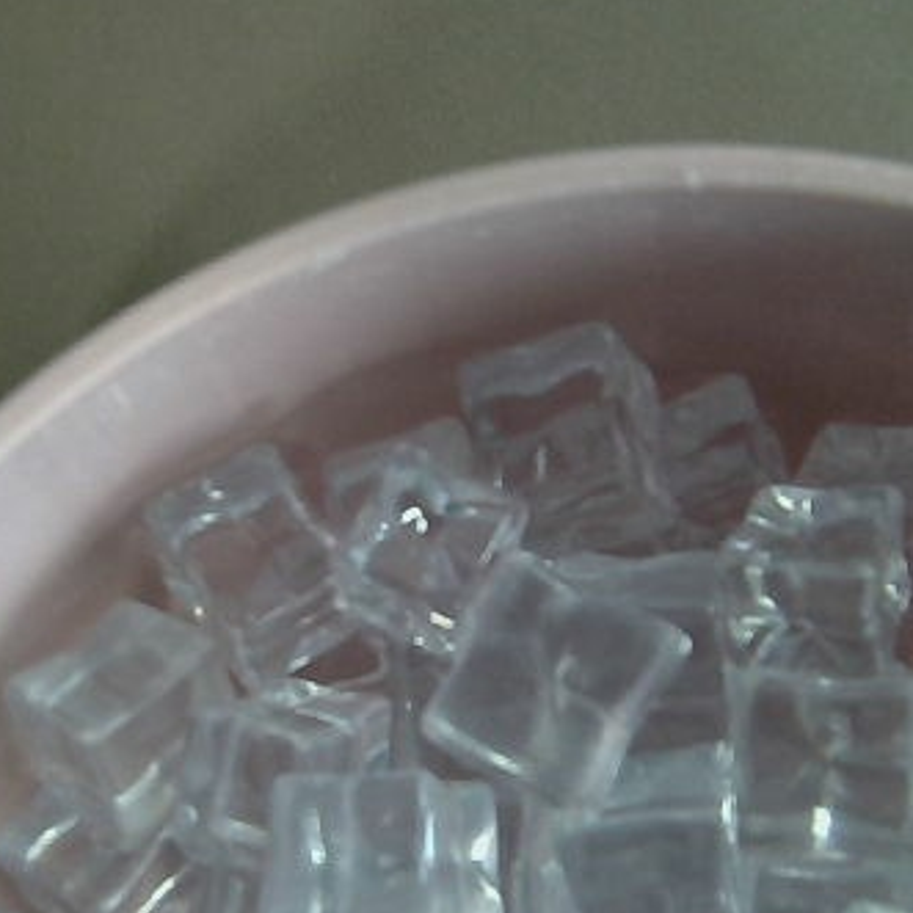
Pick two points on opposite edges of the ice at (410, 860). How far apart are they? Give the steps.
Real size ≈ 2.8 cm
Endpoints: (268, 860), (497, 860)
Size in the image = 497 - 268 = 229 px
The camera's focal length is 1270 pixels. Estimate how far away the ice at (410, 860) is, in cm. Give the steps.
Depth = focal length × real size / size in the image = 1270 × 2.8 / 229 = 15.5 cm
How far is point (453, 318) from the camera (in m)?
0.149
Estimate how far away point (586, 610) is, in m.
0.148
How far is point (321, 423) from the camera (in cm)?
17.1
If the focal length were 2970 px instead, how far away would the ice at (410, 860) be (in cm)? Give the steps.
Depth = focal length × real size / size in the image = 2970 × 2.8 / 229 = 36.3 cm
